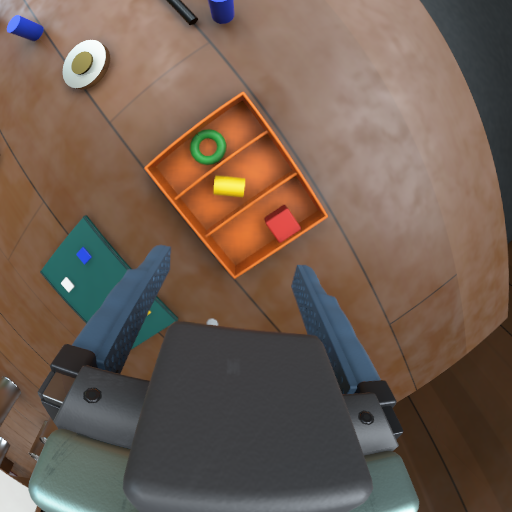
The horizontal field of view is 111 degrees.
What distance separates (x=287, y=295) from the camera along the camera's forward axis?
0.330m

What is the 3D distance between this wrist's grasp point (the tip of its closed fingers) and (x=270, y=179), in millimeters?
138

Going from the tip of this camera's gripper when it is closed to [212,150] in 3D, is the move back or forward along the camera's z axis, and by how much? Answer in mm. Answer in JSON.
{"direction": "forward", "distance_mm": 87}

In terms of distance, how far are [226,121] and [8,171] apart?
12.32 inches

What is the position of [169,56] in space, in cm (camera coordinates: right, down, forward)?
(-9.1, -21.0, 21.2)

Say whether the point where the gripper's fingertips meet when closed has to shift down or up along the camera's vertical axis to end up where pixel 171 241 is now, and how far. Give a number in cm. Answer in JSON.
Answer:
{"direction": "up", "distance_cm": 2.4}

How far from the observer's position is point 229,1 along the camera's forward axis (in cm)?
15.9

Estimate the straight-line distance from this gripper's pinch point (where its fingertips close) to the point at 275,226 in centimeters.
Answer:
11.2

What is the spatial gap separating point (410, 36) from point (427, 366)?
1.835ft

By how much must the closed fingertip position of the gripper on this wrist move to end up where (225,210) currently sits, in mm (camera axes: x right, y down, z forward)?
(-18, -56, 113)

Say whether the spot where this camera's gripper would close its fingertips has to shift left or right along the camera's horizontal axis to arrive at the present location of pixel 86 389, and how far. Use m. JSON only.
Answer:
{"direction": "left", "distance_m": 0.025}

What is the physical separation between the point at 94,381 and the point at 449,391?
1596 millimetres

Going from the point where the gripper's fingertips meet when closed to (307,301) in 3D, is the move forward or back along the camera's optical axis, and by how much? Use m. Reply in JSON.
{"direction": "back", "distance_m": 0.031}

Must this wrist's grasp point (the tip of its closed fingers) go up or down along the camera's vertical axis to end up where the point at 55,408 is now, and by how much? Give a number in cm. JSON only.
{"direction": "down", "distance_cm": 3.4}

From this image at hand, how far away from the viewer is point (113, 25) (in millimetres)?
186

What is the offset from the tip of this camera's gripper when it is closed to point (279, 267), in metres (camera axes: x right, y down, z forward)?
(0.043, 0.007, 0.146)

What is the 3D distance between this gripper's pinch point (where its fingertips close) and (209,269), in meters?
0.148

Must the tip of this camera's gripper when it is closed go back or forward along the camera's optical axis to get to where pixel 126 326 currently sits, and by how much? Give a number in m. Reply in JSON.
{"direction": "back", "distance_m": 0.078}

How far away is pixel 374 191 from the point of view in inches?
11.12

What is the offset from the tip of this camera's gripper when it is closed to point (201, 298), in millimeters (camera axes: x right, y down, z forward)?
(-54, 46, 158)
